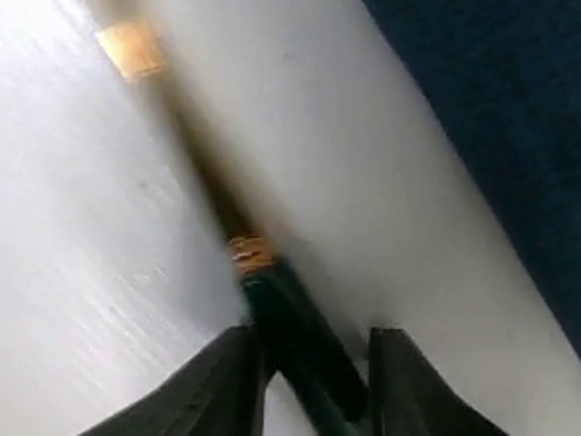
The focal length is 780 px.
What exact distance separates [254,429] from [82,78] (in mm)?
66

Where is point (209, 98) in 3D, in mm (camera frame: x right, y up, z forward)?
(-13, 19, 126)

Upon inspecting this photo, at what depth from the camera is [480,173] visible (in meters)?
0.125

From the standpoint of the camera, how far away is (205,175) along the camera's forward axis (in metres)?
0.133

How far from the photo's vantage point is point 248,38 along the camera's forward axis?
0.397ft

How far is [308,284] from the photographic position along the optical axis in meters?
0.141

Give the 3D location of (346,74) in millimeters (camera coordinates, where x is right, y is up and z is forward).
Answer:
(9, 22, 122)

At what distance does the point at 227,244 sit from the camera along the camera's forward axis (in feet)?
0.452

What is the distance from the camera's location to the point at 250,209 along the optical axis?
0.442ft

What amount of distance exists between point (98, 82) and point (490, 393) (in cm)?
9.2

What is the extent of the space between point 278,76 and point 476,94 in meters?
0.031

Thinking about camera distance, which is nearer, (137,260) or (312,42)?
(312,42)

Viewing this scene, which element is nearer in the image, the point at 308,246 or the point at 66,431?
the point at 308,246

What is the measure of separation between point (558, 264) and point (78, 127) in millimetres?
83

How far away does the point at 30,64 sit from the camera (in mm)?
126

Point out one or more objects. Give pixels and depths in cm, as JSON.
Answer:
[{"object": "dark green handle", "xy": [298, 333], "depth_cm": 14.4}]

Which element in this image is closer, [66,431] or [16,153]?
[16,153]

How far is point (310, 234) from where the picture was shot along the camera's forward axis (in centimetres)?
13.6
